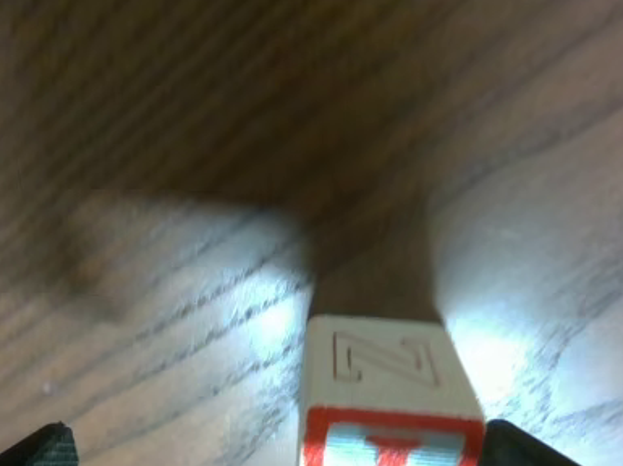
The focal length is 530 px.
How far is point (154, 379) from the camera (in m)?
0.124
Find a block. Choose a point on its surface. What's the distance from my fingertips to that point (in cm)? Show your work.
Where the fingertips would meet: pixel (269, 464), depth ≈ 9.5 cm
Block: pixel (392, 416), depth ≈ 8.4 cm
Forward = object depth - fingertip depth = 8.4 - 9.5 = -1.1 cm
Right of the fingertips ≈ 2.0 cm
Down from the fingertips ≈ -1.1 cm
Total distance = sqrt(forward^2 + right^2 + down^2) = sqrt((-1.1)^2 + 2.0^2 + (-1.1)^2) = 2.5 cm
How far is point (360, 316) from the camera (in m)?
0.113
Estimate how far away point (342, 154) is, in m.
0.099
